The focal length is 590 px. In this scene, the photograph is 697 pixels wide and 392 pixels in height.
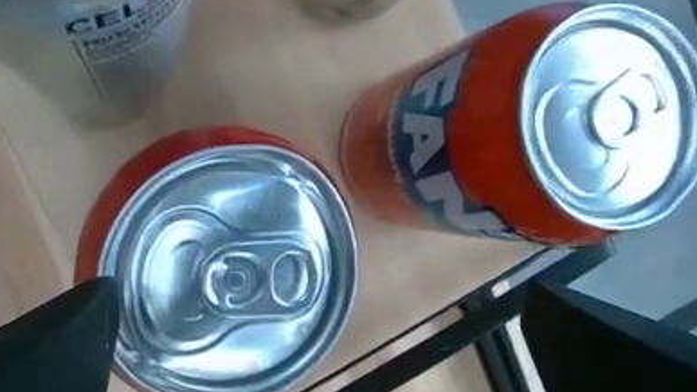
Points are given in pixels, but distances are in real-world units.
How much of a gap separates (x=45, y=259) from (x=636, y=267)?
1.62 m

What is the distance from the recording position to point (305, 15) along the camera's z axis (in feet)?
0.81

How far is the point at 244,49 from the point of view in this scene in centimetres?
23.8

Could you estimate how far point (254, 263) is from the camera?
0.394ft

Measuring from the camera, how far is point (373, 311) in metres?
0.26

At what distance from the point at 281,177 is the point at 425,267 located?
154 mm

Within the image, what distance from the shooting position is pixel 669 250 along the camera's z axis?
1683 millimetres

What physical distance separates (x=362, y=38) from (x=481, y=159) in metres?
0.12

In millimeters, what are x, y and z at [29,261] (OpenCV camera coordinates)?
(-198, 41, 341)

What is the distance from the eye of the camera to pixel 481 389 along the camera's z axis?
447 millimetres

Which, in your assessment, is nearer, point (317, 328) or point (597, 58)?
point (317, 328)

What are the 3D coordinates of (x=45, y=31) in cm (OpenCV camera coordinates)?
(-4.8, -2.6, 8.8)

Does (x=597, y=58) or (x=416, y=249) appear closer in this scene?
(x=597, y=58)

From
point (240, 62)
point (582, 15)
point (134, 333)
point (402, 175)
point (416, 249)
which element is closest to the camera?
point (134, 333)

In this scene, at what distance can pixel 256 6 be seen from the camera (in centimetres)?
24.0

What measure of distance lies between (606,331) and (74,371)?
0.256 ft

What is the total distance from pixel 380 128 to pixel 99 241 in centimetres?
11.6

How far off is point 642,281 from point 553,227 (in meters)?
1.69

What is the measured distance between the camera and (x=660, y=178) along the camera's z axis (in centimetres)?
15.4

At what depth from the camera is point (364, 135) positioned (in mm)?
221

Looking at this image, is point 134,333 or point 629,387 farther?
point 134,333

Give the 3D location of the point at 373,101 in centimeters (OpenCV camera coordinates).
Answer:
(0.9, -3.6, 22.3)

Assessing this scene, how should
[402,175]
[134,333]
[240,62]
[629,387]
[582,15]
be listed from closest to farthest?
[629,387] < [134,333] < [582,15] < [402,175] < [240,62]
